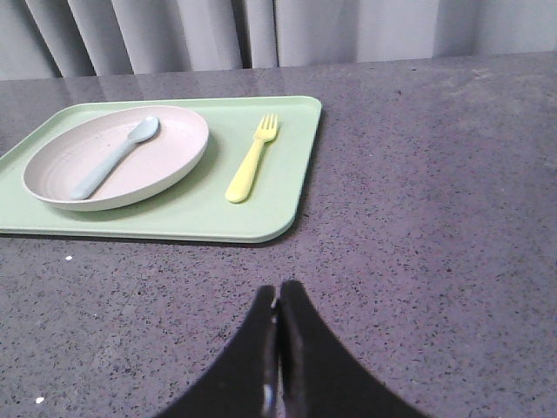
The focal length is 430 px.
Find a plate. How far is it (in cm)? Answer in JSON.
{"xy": [159, 161], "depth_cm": 47.5}
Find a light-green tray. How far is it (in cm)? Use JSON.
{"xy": [192, 211], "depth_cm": 40.5}
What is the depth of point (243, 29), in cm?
67.6
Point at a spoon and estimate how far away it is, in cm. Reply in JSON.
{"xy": [148, 126], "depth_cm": 52.8}
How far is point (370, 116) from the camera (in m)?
0.510
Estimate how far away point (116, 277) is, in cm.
35.3
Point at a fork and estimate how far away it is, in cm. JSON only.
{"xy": [238, 191], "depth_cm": 40.9}
